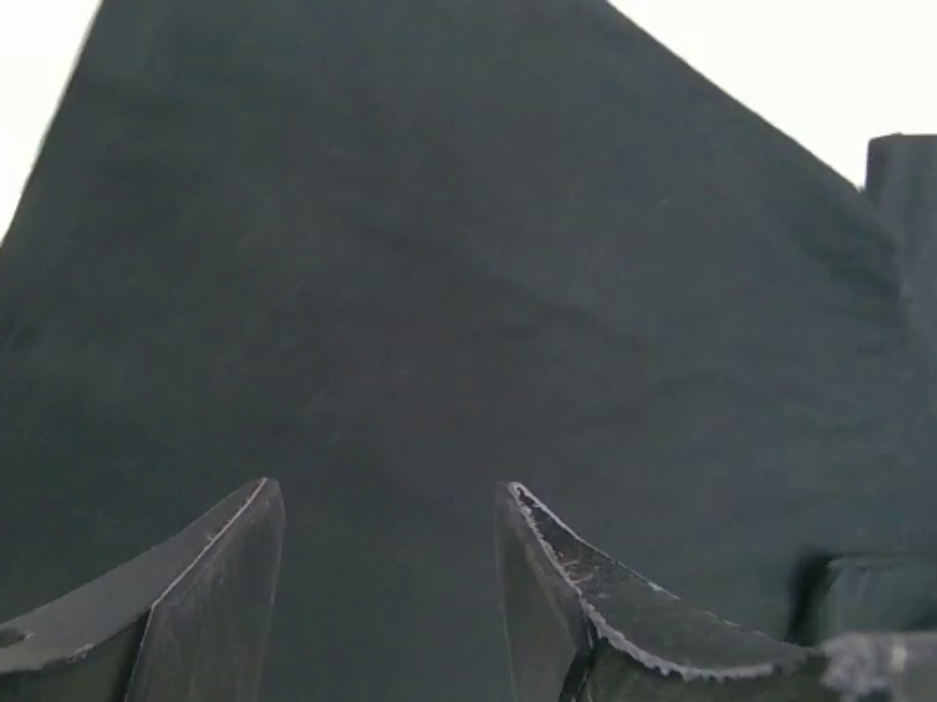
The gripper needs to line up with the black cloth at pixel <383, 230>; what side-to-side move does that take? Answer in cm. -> 0.7 to the left
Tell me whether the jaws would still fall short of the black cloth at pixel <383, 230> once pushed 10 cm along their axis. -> yep
